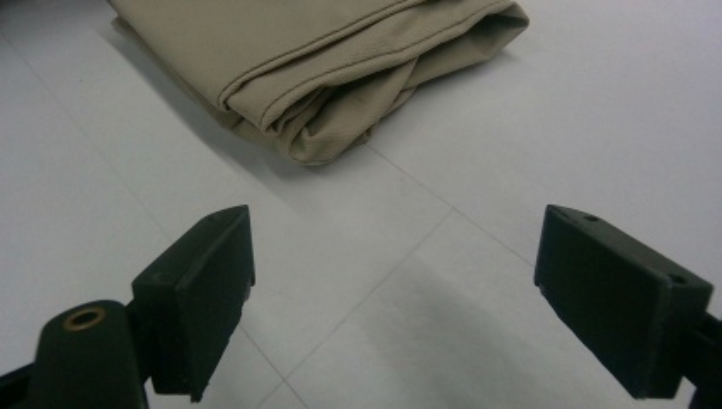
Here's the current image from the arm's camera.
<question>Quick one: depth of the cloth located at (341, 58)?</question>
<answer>Depth: 6.0 inches.</answer>
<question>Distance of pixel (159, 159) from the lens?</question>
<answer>It's roughly 7.0 inches from the lens.</answer>
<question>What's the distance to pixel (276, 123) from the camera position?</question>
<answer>Estimated at 5.7 inches.</answer>
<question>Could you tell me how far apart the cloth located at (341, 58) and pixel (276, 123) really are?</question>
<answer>Estimated: 1.5 inches.</answer>
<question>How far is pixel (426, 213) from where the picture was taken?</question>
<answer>I'd estimate 6.1 inches.</answer>
